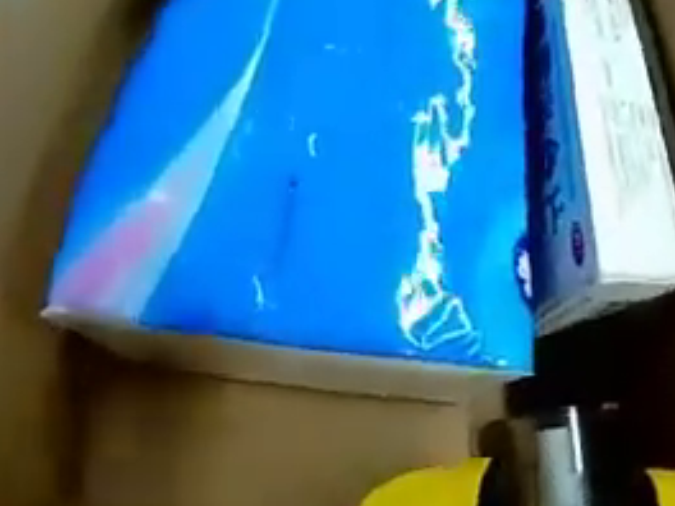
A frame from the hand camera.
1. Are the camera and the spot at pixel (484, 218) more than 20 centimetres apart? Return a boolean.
False
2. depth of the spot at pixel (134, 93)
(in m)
About 0.107 metres.
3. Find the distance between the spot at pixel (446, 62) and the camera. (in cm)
It's roughly 11.5 centimetres from the lens.
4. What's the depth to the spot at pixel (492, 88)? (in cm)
That's 11.5 centimetres.
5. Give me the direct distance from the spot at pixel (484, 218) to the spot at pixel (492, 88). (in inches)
About 1.3 inches, straight-line.
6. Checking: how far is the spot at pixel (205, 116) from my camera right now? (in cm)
10.4 centimetres or so.
